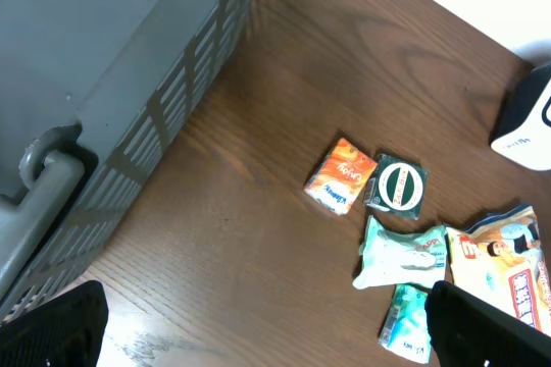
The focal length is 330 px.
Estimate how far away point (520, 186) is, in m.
0.444
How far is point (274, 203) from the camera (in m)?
0.385
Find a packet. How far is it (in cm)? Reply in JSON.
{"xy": [405, 258], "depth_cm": 36.6}
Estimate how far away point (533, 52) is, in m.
0.455
